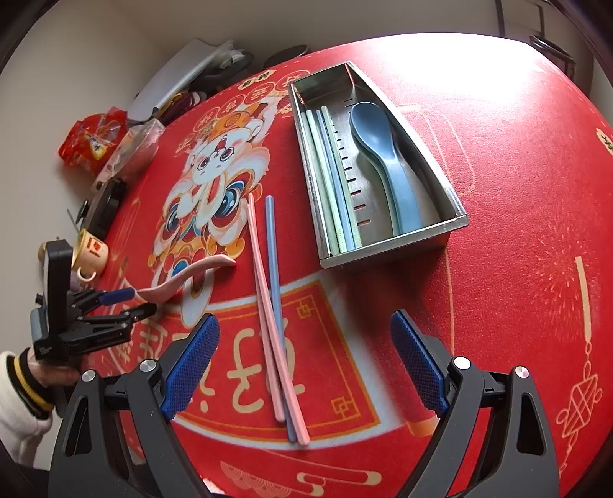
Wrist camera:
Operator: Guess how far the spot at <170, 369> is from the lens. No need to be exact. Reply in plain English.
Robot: The range from the camera to the spot at <170, 369> is 7cm.
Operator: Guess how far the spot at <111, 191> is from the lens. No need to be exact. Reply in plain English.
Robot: The range from the camera to the spot at <111, 191> is 48cm.
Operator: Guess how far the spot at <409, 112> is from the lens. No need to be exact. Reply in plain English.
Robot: The range from the camera to the spot at <409, 112> is 21cm.
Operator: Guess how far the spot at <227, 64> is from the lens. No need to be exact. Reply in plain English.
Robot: The range from the camera to the spot at <227, 64> is 74cm.
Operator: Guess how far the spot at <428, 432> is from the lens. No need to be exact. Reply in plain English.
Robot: The range from the camera to the spot at <428, 432> is 11cm.
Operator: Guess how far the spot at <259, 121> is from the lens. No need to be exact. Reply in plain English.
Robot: The range from the camera to the spot at <259, 121> is 32cm.
